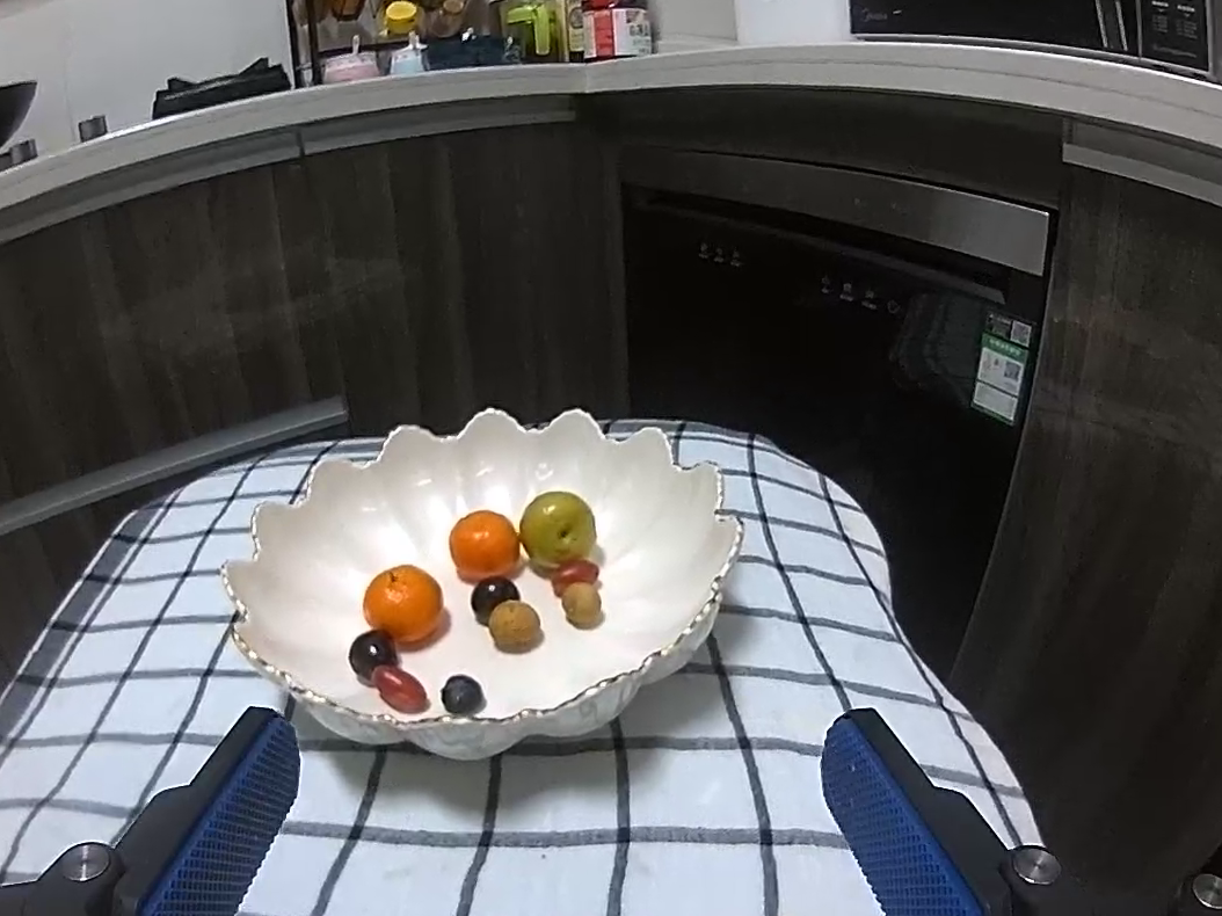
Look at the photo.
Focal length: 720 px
**Question:** Suppose the green apple and the dishwasher trade spots. Would the green apple then be the one farther right in the image?
**Answer:** yes

**Question:** Suppose I mirror this picture across its vertical axis. Would the dishwasher then appear on the right or left?
**Answer:** left

